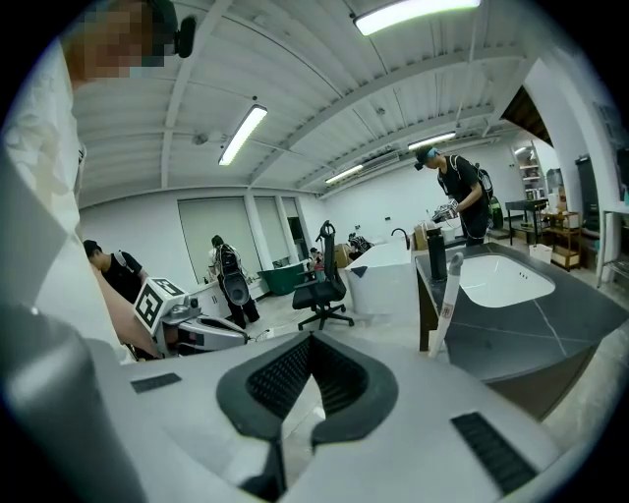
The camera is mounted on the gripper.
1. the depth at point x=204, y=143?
1604 mm.
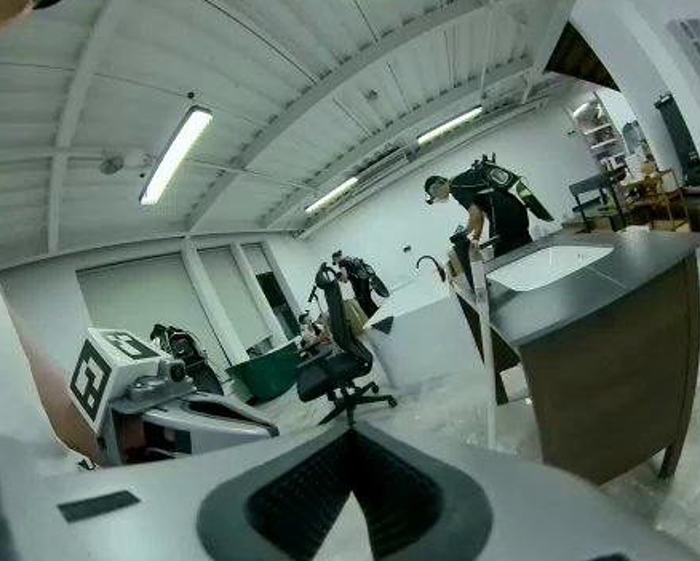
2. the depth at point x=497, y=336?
1039 mm.
